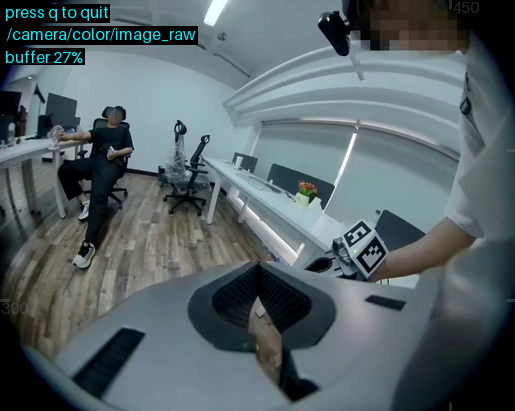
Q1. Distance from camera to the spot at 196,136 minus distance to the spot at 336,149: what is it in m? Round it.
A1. 1.2

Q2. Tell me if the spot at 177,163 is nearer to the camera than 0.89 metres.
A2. no

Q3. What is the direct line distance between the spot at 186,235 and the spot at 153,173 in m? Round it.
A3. 2.1

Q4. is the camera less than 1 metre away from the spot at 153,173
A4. no

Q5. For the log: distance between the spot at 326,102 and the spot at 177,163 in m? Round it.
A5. 1.9

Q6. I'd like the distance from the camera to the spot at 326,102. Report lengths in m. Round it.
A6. 1.1

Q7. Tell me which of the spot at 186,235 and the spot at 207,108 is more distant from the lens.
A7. spot at 207,108

